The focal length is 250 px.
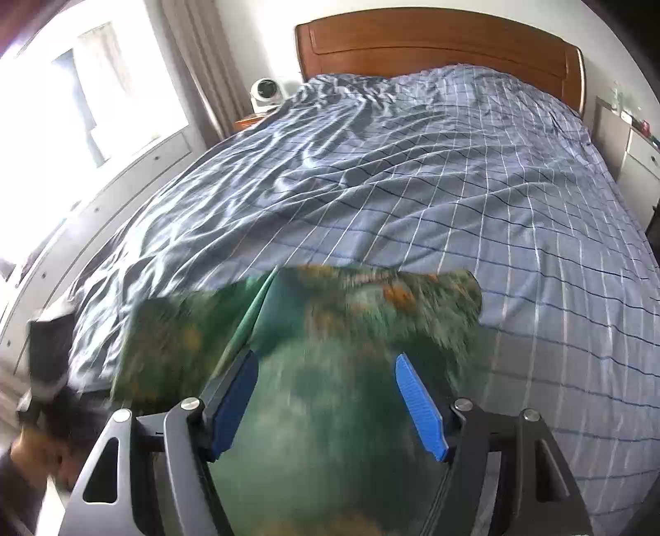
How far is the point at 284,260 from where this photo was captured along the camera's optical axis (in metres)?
0.374

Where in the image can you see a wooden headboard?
(437, 45)

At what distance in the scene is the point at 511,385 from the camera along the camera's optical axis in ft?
0.618

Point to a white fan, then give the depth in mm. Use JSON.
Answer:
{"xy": [267, 93], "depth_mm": 1503}

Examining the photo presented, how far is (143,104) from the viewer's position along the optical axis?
1.557m

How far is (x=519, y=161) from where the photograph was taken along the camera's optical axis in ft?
1.498

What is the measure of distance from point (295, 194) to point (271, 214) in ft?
0.286

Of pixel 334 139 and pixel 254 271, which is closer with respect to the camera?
pixel 254 271

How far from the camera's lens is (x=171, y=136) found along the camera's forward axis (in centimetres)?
150.3

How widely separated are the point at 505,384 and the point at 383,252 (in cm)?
23.7

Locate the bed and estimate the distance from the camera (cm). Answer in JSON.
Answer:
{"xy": [413, 173], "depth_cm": 46.3}

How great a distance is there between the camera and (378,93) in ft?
3.093

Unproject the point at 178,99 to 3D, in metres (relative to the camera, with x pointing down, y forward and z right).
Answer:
(-1.506, 1.389, -1.177)

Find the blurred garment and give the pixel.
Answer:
(314, 338)

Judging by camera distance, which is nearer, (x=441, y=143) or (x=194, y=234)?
(x=194, y=234)

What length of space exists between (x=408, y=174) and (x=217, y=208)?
41.8 centimetres

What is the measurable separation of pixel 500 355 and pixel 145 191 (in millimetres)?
2142

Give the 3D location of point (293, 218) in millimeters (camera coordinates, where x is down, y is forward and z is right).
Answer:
(-111, 410, -50)

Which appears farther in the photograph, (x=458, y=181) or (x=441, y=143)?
(x=441, y=143)

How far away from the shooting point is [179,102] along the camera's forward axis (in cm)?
140.9

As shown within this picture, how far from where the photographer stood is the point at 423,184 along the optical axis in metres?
0.422
